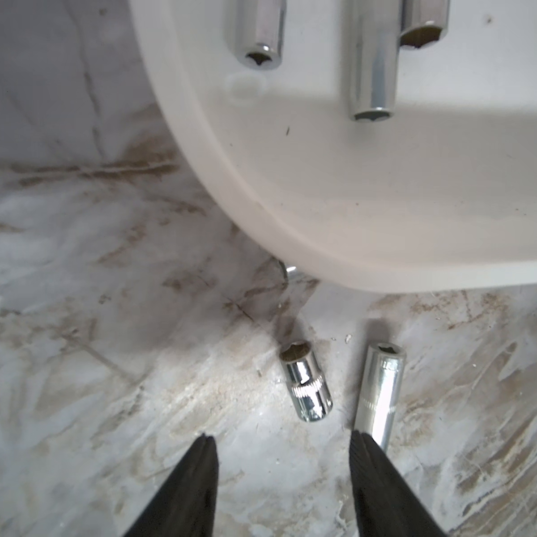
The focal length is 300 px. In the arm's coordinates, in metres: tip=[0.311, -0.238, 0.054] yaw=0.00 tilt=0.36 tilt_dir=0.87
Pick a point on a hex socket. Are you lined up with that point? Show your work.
Hex socket: pixel (387, 356)
Going straight down, the gripper lands at: (263, 381)
Offset right in the picture ≈ 0.052 m
Offset up in the picture ≈ 0.012 m
Picture right, in the arm's axes = (cos(yaw), sin(yaw)) = (cos(0.00), sin(0.00)) = (1.000, 0.000)
Picture up, in the arm's axes = (-sin(yaw), cos(yaw)) = (0.000, 1.000)
Move = offset right × picture right + offset up × picture up = 0.052 × (1.000, 0.000) + 0.012 × (0.000, 1.000) = (0.052, 0.012) m
New position = tip + move = (0.311, -0.238) + (0.052, 0.012) = (0.363, -0.226) m
Length of the move = √(0.052² + 0.012²) = 0.053 m
Lined up (within 0.02 m)? 0.053 ≥ 0.02, so no
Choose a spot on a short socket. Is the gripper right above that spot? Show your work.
Short socket: pixel (306, 383)
Going straight down, the gripper lands at: (263, 381)
Offset right in the picture ≈ 0.016 m
Offset up in the picture ≈ 0.005 m
Picture right, in the arm's axes = (cos(yaw), sin(yaw)) = (cos(0.00), sin(0.00)) = (1.000, 0.000)
Picture up, in the arm's axes = (-sin(yaw), cos(yaw)) = (0.000, 1.000)
Move = offset right × picture right + offset up × picture up = 0.016 × (1.000, 0.000) + 0.005 × (0.000, 1.000) = (0.016, 0.005) m
New position = tip + move = (0.311, -0.238) + (0.016, 0.005) = (0.327, -0.233) m
Length of the move = √(0.016² + 0.005²) = 0.017 m
Lined up (within 0.02 m)? 0.017 < 0.02, so yes
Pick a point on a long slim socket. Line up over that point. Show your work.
Long slim socket: pixel (375, 32)
Going straight down, the gripper lands at: (263, 381)
Offset right in the picture ≈ 0.038 m
Offset up in the picture ≈ 0.125 m
Picture right, in the arm's axes = (cos(yaw), sin(yaw)) = (cos(0.00), sin(0.00)) = (1.000, 0.000)
Picture up, in the arm's axes = (-sin(yaw), cos(yaw)) = (0.000, 1.000)
Move = offset right × picture right + offset up × picture up = 0.038 × (1.000, 0.000) + 0.125 × (0.000, 1.000) = (0.038, 0.125) m
New position = tip + move = (0.311, -0.238) + (0.038, 0.125) = (0.349, -0.113) m
Length of the move = √(0.038² + 0.125²) = 0.131 m
Lined up to begin with (within 0.02 m)? 0.131 ≥ 0.02, so no
